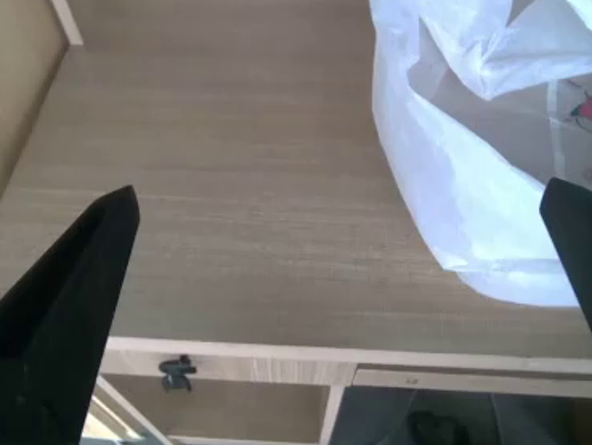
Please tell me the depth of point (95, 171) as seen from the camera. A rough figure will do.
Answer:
19in.
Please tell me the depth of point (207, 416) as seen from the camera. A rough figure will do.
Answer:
37in.
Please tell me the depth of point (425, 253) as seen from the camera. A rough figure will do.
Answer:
17in.
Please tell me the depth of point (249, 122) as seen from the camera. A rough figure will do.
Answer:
20in.
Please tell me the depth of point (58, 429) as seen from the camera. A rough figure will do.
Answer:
3in.
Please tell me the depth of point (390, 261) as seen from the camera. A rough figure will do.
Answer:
17in.
